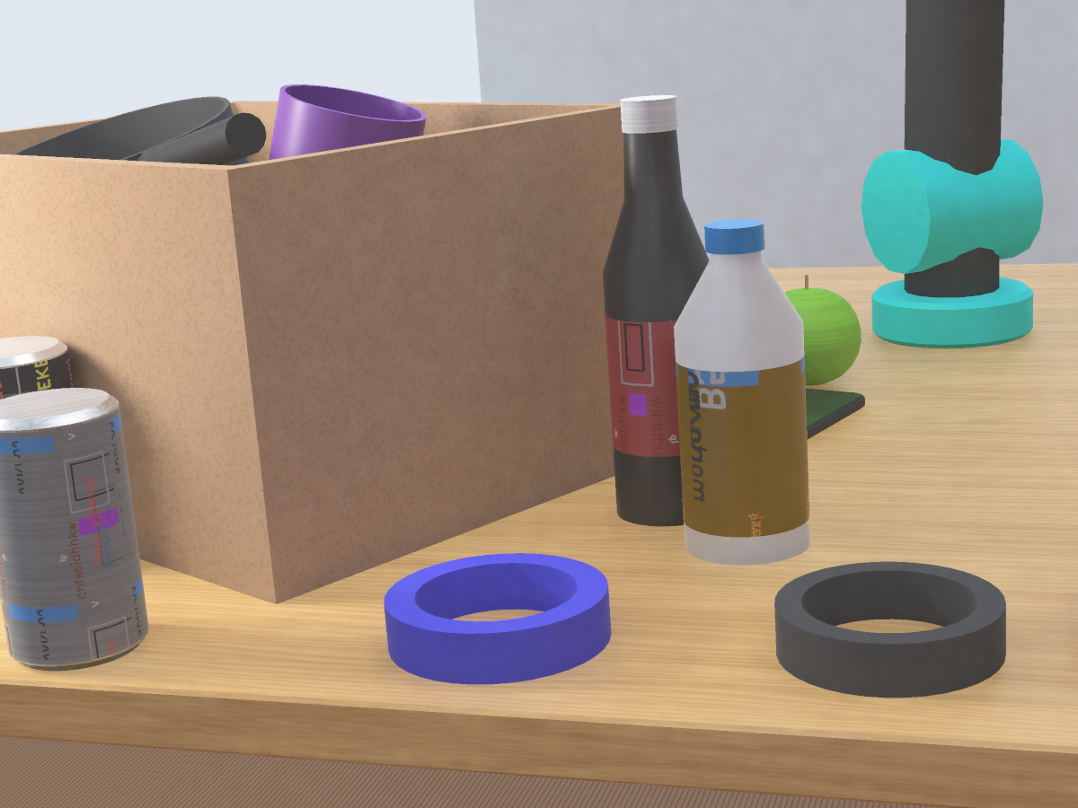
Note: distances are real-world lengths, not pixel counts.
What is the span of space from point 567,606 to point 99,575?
0.218m

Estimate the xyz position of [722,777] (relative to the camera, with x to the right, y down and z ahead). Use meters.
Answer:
(0.075, 0.153, 0.709)

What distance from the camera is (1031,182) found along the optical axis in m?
1.317

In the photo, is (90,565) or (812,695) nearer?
(812,695)

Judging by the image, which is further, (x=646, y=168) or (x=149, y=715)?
(x=646, y=168)

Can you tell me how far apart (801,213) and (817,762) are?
191.14 inches

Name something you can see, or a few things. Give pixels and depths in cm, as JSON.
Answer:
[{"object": "can", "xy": [67, 531], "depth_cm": 79.0}]

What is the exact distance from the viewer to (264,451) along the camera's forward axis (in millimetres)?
859

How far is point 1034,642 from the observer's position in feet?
2.506

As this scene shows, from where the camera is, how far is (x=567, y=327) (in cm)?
100.6

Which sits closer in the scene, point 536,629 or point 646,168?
point 536,629

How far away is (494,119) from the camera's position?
1098 millimetres

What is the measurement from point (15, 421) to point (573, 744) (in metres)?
0.289

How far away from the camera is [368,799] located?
2.611m

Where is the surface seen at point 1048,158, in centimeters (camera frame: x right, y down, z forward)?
(138.4, -66.7, 470.0)

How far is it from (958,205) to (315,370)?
0.611 metres

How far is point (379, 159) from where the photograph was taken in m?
0.889

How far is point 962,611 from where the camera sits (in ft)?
2.543
